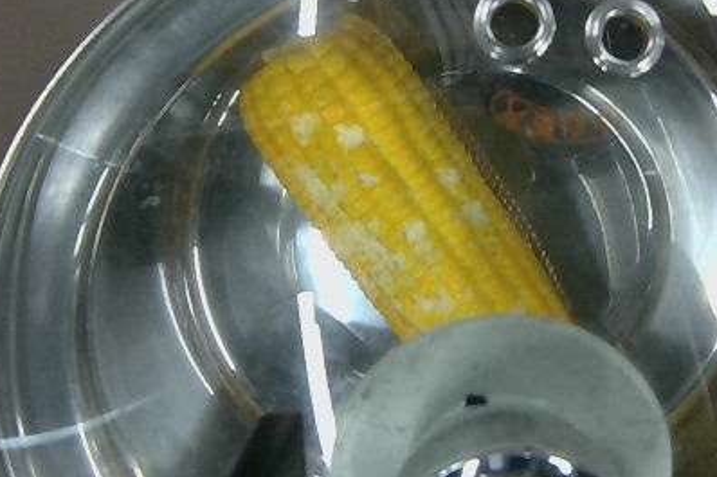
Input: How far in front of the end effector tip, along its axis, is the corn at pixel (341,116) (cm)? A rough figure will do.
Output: 6 cm
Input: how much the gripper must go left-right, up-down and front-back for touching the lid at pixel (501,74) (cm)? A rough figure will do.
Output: left 0 cm, up 7 cm, forward 11 cm
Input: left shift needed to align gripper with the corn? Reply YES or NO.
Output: YES
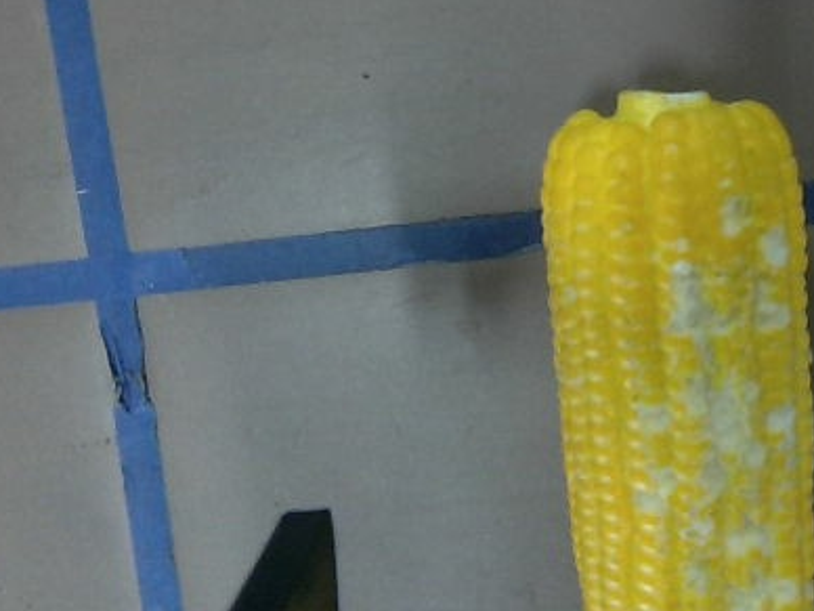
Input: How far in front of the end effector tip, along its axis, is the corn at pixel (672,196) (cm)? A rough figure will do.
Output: 2 cm
